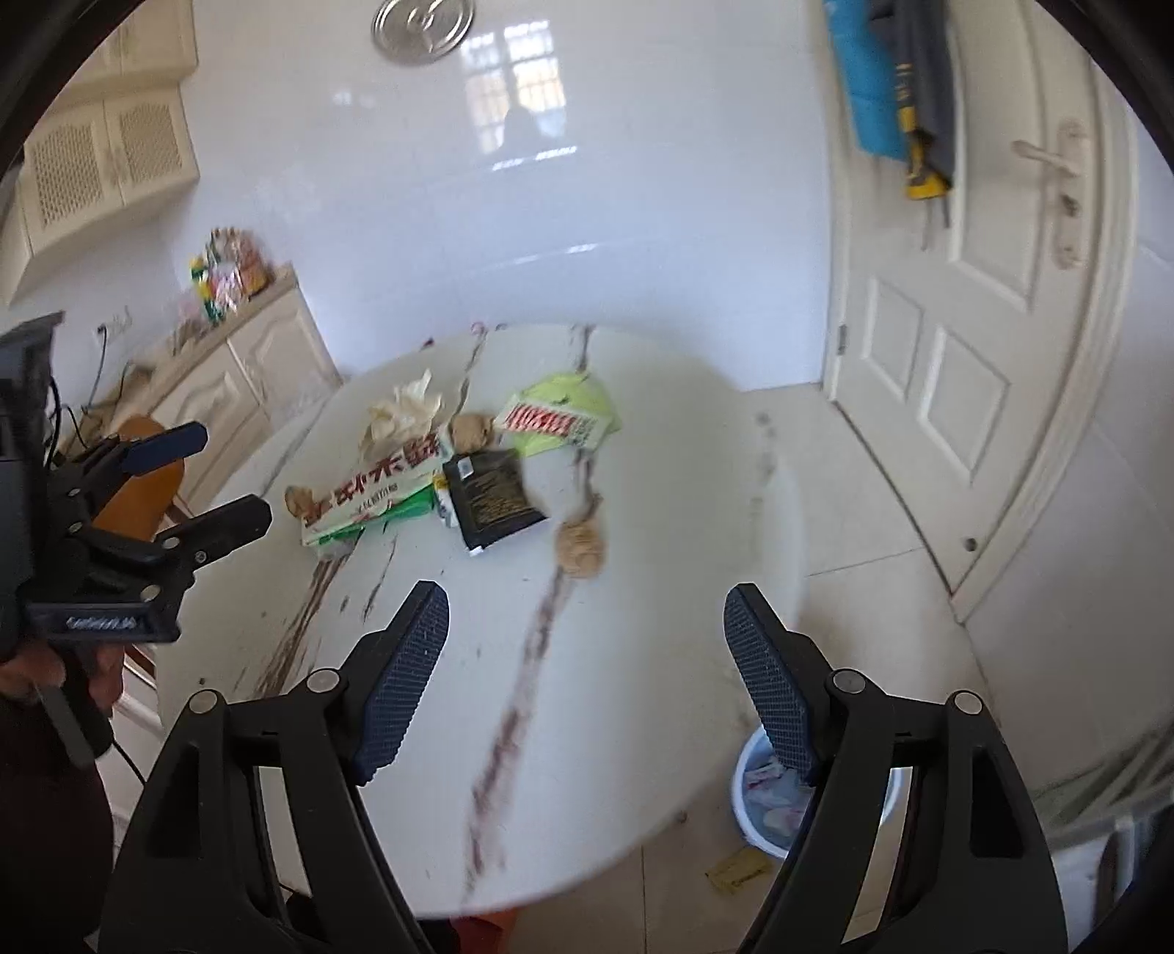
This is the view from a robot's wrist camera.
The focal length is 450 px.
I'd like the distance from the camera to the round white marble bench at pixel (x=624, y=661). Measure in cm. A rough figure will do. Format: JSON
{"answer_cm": 18}

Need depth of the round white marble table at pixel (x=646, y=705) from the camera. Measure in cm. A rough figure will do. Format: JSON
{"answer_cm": 16}

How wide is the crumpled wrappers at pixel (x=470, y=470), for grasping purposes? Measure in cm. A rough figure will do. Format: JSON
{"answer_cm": 5}

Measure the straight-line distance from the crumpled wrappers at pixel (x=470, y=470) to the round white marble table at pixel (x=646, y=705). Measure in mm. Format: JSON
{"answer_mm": 179}

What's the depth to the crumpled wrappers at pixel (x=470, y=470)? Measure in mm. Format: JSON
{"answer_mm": 280}

